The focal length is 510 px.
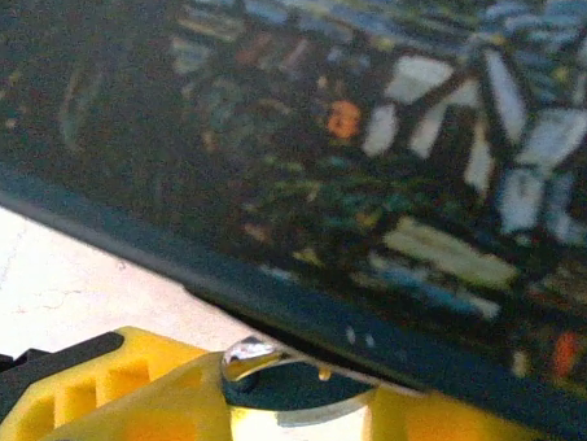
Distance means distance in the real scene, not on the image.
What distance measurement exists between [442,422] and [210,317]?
177 millimetres

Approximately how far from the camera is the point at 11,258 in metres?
0.27

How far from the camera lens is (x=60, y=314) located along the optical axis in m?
0.27

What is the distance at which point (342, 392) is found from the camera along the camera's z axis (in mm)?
76

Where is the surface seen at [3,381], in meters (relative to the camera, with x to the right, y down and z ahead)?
(-0.071, 0.040, 0.126)

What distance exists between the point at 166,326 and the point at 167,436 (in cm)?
18.7

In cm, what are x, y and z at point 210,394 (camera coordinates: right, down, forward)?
(-1.2, 2.6, 7.6)

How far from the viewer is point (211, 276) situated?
2.19 inches

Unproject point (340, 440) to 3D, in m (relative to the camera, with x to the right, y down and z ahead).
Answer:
(0.006, 0.027, 0.064)

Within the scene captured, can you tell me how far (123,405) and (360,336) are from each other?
0.04m

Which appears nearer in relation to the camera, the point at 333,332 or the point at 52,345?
the point at 333,332

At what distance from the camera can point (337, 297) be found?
0.176 ft

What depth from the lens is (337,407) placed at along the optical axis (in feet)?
0.24

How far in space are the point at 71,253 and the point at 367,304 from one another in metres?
0.23

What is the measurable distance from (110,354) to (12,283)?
0.19 meters

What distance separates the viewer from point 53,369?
12.4 centimetres

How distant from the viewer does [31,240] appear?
25.2 cm

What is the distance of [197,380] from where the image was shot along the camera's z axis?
0.267ft

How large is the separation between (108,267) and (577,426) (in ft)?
0.73
